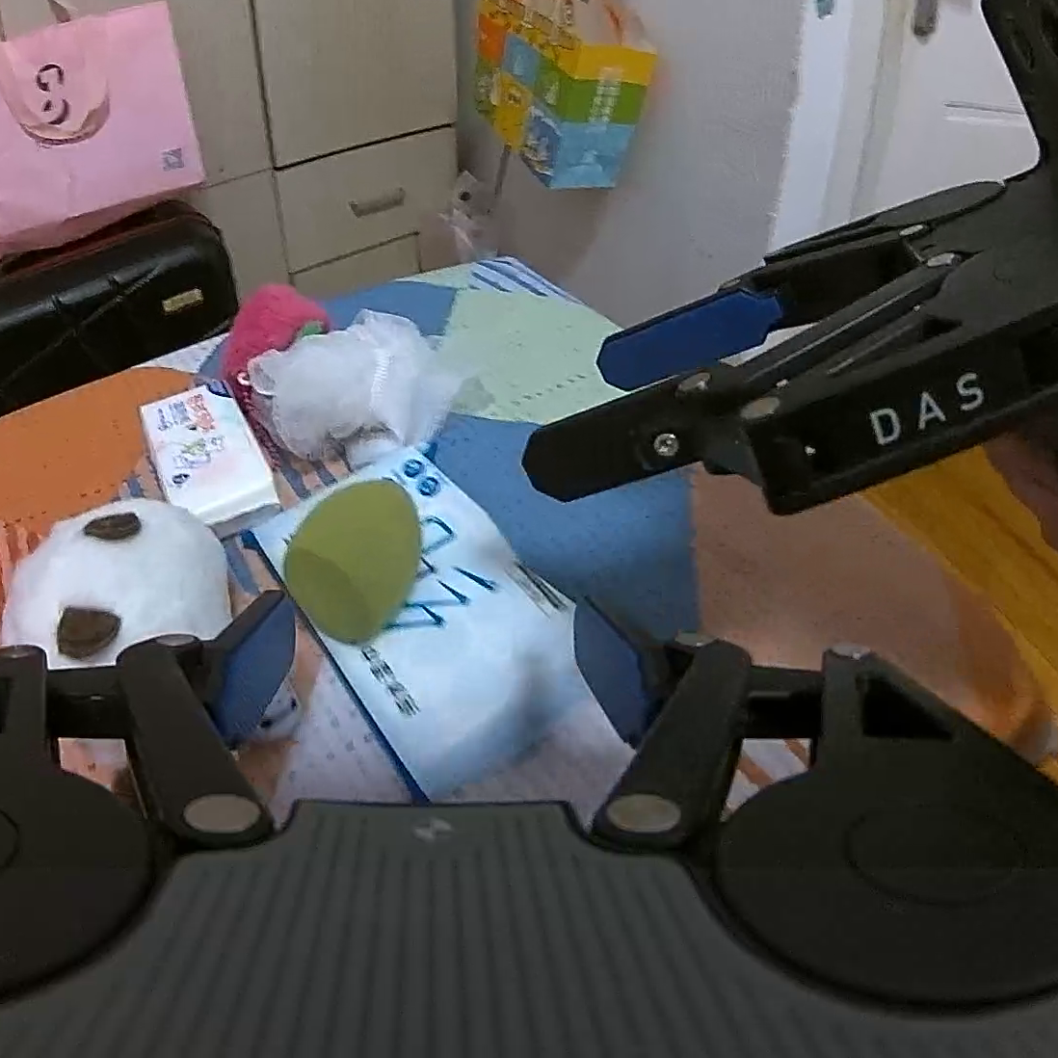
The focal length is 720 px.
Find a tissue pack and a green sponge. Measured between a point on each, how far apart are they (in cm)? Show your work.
Tissue pack: pixel (468, 663), depth ≈ 21.0 cm
Green sponge: pixel (357, 562), depth ≈ 21.2 cm
Gap in the image plane ≈ 4.6 cm
Depth gap = 21.2 - 21.0 = 0.2 cm
Straight-line distance = sqrt(gap in the image plane^2 + depth gap^2) = sqrt(4.6^2 + 0.2^2) = 4.6 cm
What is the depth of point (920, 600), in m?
0.232
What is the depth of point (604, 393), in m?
0.339
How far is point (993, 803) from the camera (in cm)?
4.7
